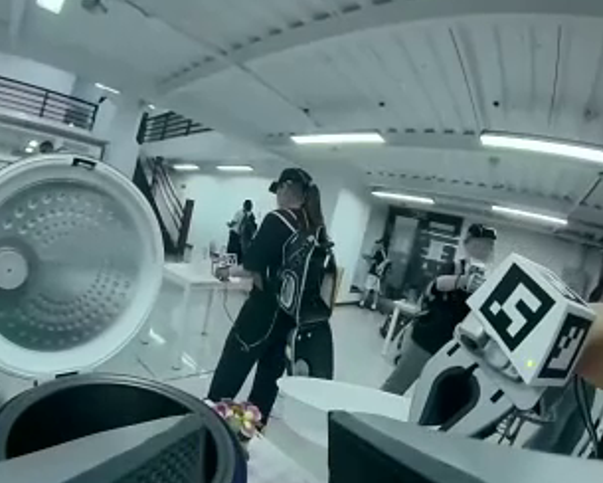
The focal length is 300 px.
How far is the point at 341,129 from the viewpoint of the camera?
4.17 meters

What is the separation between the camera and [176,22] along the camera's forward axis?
7.420 feet

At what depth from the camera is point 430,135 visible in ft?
11.87

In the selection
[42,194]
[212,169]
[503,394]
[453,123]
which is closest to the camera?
[503,394]

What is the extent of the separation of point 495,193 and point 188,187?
5.03 meters

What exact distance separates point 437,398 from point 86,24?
12.244 feet

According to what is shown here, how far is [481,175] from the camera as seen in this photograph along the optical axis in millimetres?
4380

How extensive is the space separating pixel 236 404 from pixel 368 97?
3.41m

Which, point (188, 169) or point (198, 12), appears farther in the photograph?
point (188, 169)

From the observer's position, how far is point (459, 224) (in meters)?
4.88

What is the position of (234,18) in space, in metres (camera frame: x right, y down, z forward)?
(-0.508, -1.881, 2.187)

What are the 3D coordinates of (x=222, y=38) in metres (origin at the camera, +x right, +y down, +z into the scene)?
(-0.686, -1.920, 2.488)

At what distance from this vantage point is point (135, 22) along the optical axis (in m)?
2.23

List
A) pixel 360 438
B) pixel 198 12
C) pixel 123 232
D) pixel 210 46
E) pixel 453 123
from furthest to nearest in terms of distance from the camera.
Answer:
pixel 453 123 > pixel 210 46 > pixel 198 12 > pixel 123 232 > pixel 360 438

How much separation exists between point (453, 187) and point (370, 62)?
127.16 inches

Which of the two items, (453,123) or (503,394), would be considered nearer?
(503,394)

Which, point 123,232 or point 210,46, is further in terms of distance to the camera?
point 210,46

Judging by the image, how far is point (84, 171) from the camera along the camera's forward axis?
0.29 meters

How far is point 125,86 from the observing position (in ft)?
10.36

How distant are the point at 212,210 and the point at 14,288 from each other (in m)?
4.48

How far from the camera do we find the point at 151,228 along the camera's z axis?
377mm

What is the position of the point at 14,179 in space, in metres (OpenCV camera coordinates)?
(-0.282, -0.070, 0.220)

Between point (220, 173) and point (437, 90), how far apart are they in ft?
10.57
